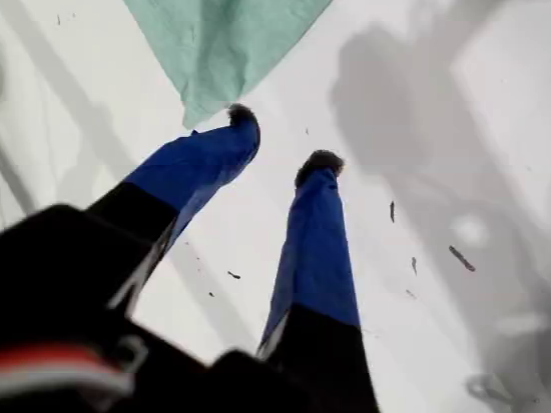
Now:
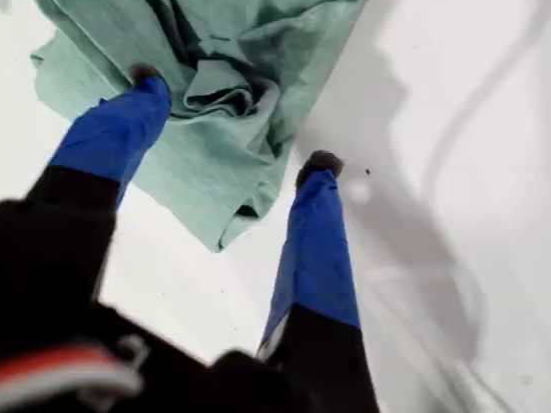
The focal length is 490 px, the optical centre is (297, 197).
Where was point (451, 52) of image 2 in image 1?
out of view
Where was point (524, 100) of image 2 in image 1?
out of view
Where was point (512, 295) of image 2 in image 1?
out of view
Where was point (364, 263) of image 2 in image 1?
[518, 110]
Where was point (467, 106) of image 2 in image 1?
out of view
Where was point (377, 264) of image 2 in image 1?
[538, 112]
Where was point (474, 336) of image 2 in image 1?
out of view
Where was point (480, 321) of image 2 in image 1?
out of view
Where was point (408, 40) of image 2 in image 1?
out of view
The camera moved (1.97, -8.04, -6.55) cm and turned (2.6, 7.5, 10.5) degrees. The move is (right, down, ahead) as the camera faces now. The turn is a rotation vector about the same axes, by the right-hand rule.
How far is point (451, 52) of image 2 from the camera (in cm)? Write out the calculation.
In image 1: out of view, so can't triangulate
Depth by eye ≈ 22.9 cm
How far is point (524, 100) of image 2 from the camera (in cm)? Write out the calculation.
In image 1: out of view, so can't triangulate
Depth by eye ≈ 22.4 cm
